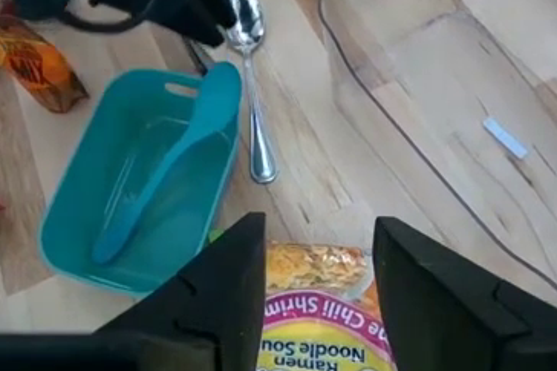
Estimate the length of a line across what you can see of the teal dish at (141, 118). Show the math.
Real span ≈ 10.9 cm
Edge pixels: (76, 150), (214, 214)
Apparent span = √((214 − 76)² + (214 − 150)²) = 152 px
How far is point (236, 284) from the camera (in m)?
0.071
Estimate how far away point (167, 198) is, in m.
0.387
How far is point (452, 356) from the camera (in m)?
0.068
